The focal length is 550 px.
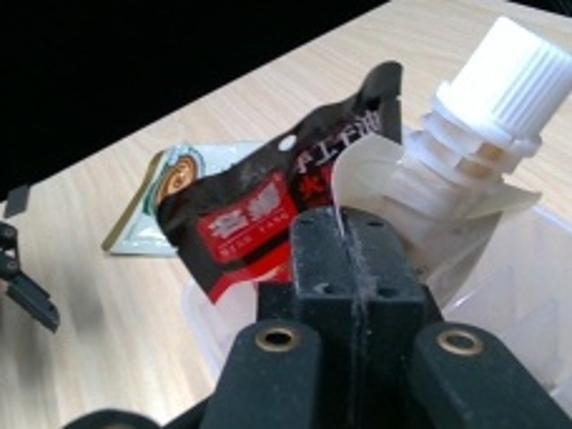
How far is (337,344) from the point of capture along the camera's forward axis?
0.08 meters

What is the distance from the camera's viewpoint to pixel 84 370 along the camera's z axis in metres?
0.34

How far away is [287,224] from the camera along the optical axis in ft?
0.80

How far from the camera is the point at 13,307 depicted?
1.349ft

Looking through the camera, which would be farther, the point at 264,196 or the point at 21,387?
the point at 21,387

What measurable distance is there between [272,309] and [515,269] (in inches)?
7.22

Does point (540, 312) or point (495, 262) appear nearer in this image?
point (540, 312)

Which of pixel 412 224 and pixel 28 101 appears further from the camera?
pixel 28 101

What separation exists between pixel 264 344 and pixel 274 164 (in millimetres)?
153

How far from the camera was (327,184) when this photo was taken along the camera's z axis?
237mm

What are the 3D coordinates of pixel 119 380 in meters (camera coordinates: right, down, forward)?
(-0.101, 0.101, 0.331)

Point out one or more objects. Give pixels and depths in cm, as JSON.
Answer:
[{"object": "red pouch", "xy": [284, 196], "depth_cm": 23.3}]

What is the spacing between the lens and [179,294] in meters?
0.37

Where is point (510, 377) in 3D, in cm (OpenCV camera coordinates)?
(2.6, 1.9, 6.3)

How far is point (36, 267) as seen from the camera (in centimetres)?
44.0

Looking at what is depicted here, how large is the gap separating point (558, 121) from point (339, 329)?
1.235 ft

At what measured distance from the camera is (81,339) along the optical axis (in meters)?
0.37

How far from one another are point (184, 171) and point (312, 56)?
0.22 meters
